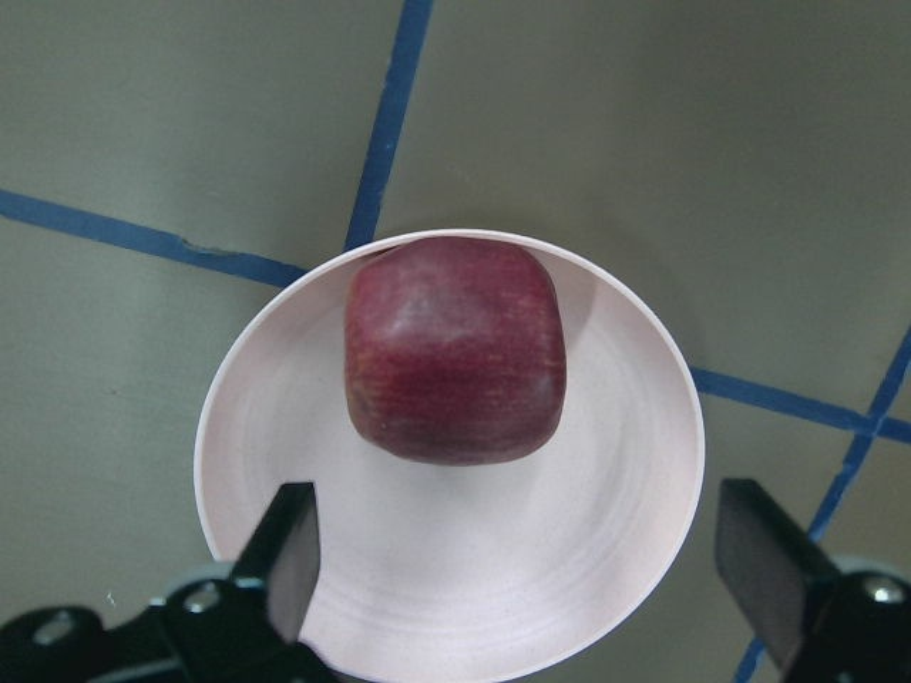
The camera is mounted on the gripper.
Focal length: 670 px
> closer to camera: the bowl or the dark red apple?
the dark red apple
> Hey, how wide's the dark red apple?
2.6in
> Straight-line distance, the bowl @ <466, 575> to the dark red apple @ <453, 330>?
6.1in
